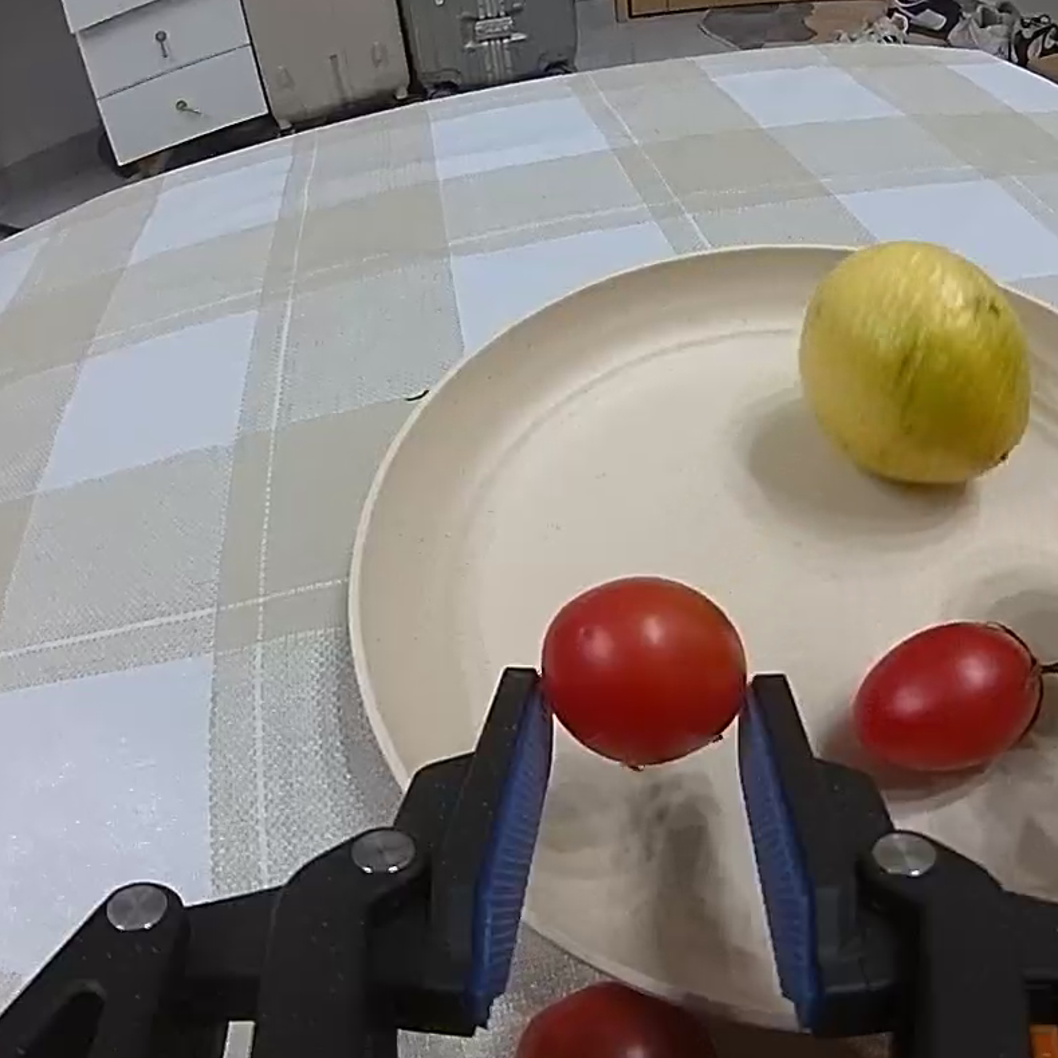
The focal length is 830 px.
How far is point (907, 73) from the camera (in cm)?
48.1
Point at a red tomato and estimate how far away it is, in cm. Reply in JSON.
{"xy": [647, 671], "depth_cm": 11.2}
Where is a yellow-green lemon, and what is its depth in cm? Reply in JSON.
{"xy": [915, 362], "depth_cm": 18.4}
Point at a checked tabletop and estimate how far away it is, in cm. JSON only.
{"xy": [129, 393], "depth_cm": 28.3}
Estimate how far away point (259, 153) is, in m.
0.44
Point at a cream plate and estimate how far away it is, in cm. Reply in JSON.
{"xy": [533, 474], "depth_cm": 22.8}
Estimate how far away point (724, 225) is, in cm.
33.7
